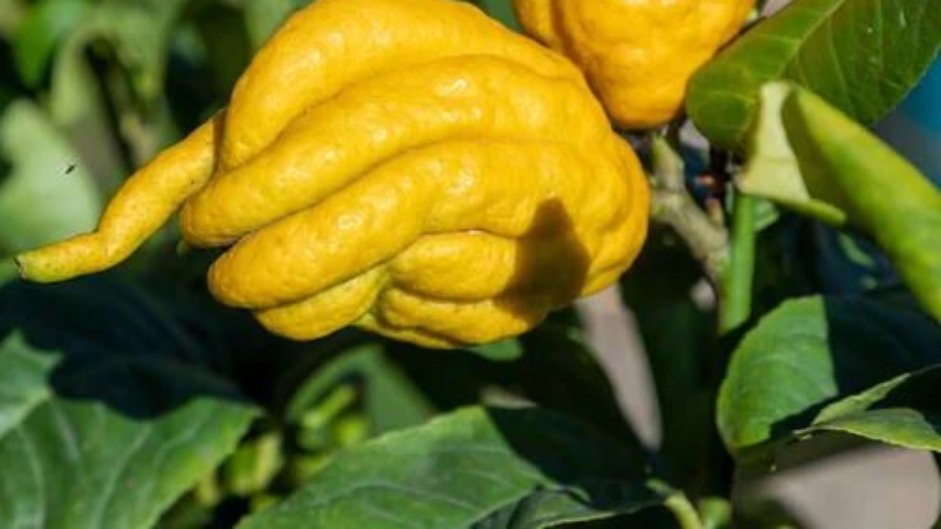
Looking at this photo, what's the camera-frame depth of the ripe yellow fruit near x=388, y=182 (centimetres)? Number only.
48.9
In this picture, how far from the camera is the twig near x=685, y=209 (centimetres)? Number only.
57.4
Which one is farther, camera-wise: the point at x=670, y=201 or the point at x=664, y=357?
point at x=664, y=357
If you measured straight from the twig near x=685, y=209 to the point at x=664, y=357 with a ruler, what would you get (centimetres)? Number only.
20.0
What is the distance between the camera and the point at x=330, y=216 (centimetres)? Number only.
48.6
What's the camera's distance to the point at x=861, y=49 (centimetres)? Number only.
51.8
